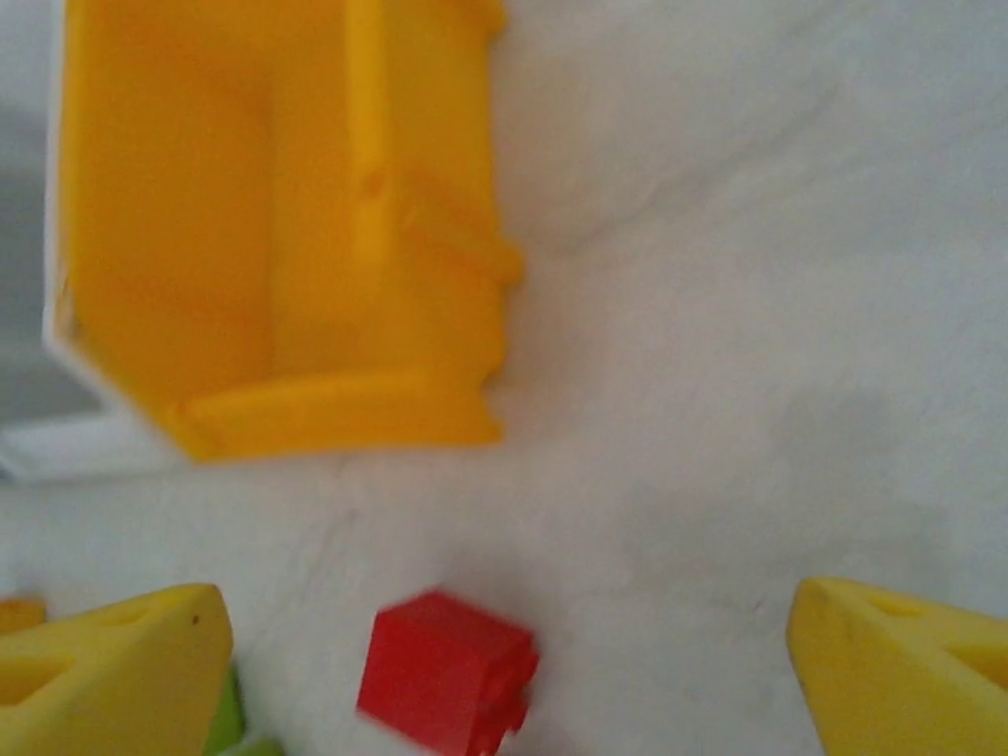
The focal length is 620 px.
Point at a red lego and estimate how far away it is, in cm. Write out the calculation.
Location: (448, 670)
Endpoints: (370, 639), (526, 712)
Span in pixels = sqrt((526 - 370)^2 + (712 - 639)^2) = 172 px
Real span: about 5.2 cm
Depth = focal length * real span / span in pixels = 620 * 5.2 / 172 = 18.7 cm
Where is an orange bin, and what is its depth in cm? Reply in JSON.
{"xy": [268, 221], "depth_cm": 24.9}
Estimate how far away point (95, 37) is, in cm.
19.4
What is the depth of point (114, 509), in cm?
29.4
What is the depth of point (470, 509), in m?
0.206
